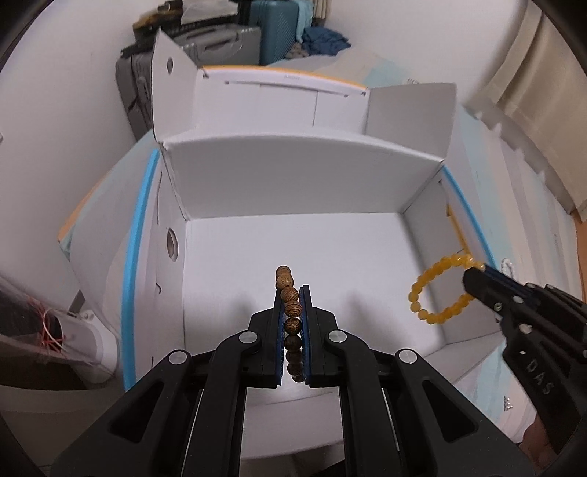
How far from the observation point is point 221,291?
23.4cm

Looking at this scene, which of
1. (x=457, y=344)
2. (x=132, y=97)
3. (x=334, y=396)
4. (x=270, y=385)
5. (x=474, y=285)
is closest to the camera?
(x=270, y=385)

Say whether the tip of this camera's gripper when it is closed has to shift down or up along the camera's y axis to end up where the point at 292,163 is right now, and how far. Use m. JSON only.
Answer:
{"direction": "up", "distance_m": 0.114}

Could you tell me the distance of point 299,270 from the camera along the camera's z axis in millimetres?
262

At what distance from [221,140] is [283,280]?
0.464 ft

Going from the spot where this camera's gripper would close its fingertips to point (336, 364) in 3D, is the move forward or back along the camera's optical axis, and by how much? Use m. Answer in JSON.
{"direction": "back", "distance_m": 0.063}

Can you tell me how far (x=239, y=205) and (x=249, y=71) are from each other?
10.54 inches

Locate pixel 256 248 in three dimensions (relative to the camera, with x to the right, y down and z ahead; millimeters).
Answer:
(-42, 9, 266)

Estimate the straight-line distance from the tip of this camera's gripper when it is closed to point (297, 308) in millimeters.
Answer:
32

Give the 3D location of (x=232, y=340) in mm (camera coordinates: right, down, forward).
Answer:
(-21, 36, 73)

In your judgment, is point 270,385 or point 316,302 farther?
point 316,302

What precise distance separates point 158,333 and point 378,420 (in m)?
0.163

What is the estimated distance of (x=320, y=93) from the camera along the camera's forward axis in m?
0.370

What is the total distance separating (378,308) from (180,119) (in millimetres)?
345

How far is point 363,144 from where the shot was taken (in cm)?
21.0

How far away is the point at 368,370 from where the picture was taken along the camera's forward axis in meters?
0.057

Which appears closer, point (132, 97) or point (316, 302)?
point (316, 302)

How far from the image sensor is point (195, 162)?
7.59 inches

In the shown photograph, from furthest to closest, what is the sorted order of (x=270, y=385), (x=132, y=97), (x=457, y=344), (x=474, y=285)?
(x=132, y=97) > (x=457, y=344) > (x=474, y=285) > (x=270, y=385)

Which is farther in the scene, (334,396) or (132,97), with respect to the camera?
(132,97)

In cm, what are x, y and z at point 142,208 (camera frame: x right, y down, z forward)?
(-10.6, -2.3, 13.4)

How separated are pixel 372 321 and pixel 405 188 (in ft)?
0.611

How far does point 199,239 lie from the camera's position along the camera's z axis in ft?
0.845

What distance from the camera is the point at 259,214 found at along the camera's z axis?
287 millimetres

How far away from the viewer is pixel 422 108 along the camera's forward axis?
0.262 metres

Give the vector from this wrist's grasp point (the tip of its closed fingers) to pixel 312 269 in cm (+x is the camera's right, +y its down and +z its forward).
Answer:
(2.4, -0.2, 13.5)

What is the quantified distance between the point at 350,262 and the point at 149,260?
226 millimetres
